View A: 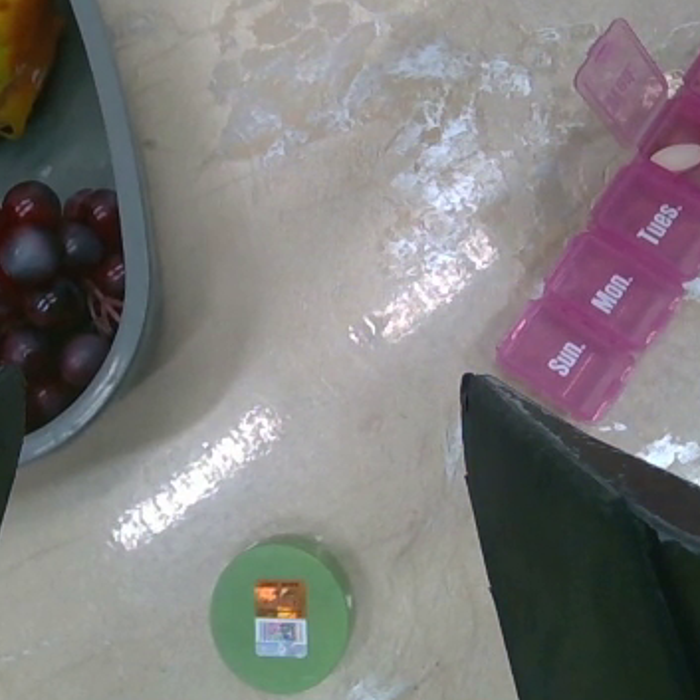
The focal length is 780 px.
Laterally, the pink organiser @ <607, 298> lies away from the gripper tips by 4.6 inches right.
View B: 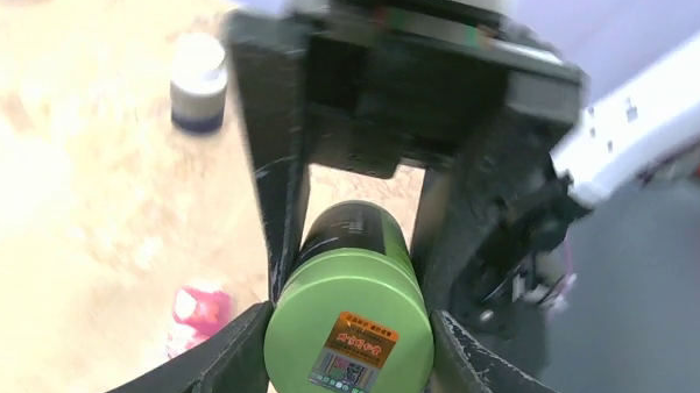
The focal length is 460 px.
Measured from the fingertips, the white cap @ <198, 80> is 13.3 inches away.
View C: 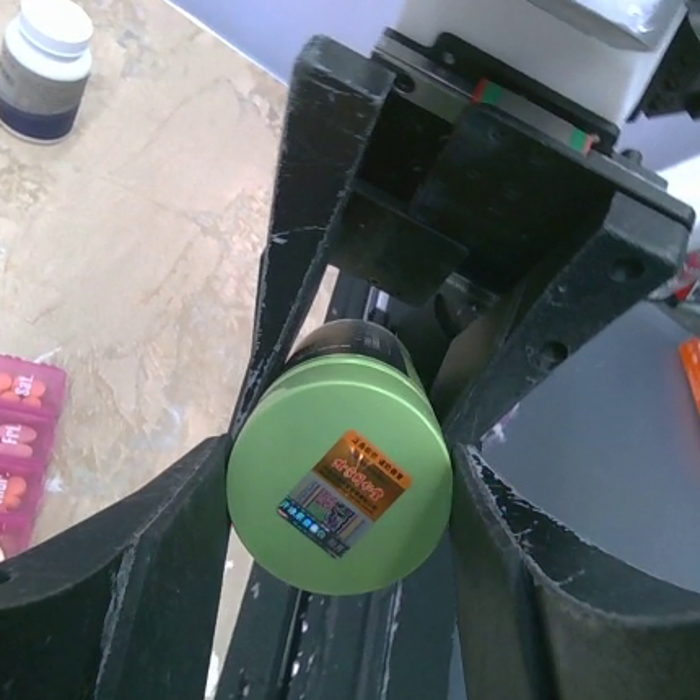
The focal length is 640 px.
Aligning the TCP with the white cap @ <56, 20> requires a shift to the left.
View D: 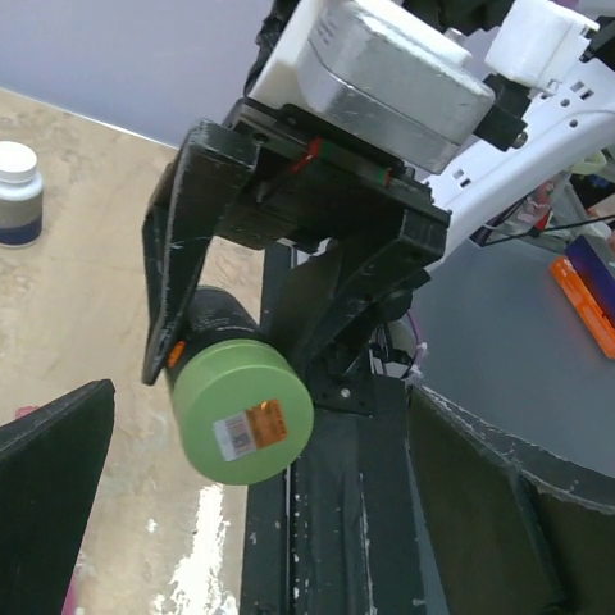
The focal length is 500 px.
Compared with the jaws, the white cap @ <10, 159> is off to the left.
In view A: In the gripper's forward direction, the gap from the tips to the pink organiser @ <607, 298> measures 3.1 inches.
